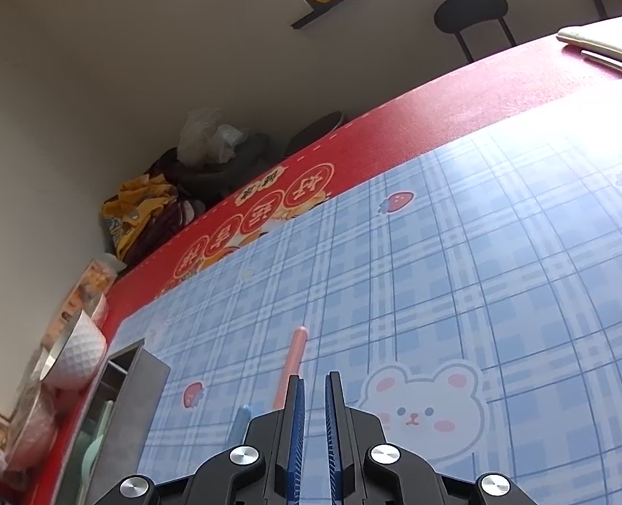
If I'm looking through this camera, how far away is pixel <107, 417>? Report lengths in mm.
291
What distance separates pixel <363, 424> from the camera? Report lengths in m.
0.087
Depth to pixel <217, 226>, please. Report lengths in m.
0.523
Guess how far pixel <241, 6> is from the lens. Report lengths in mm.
951
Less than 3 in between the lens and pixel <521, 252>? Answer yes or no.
no
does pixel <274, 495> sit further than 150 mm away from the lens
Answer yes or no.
no
